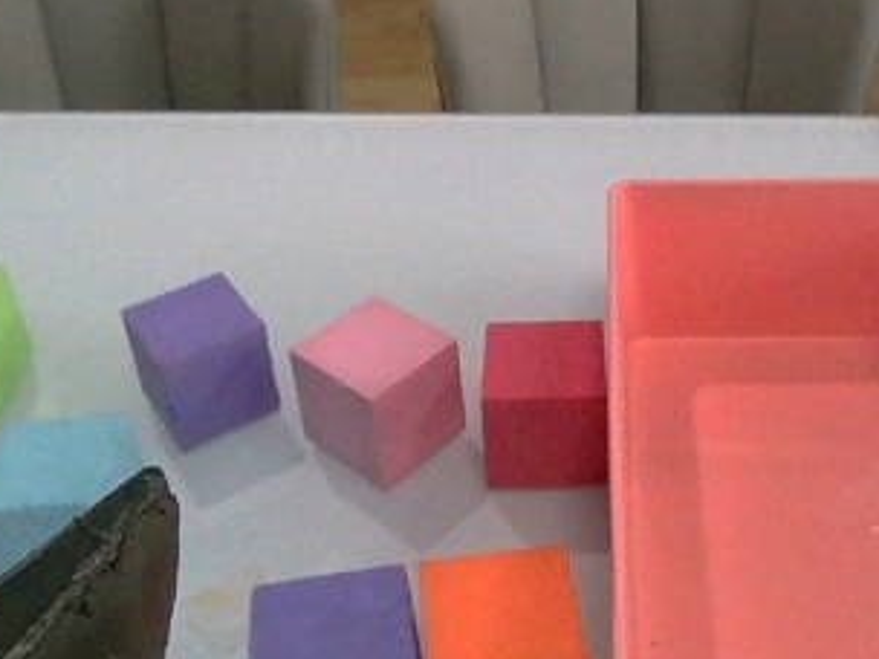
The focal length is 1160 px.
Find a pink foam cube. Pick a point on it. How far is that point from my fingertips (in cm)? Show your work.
Where the fingertips would meet: pixel (649, 520), depth: about 10.0 cm
Pink foam cube: pixel (374, 377), depth: about 55.7 cm
Forward = object depth - fingertip depth = 55.7 - 10.0 = 45.7 cm
Right of the fingertips: about -9.7 cm
Down from the fingertips: about 3.3 cm
Total distance = sqrt(forward^2 + right^2 + down^2) = sqrt(45.7^2 + (-9.7)^2 + 3.3^2) = 46.8 cm
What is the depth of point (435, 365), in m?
0.572
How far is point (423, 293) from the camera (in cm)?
72.4
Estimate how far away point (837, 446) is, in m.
0.592
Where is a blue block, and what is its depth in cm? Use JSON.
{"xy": [47, 466], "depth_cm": 50.7}
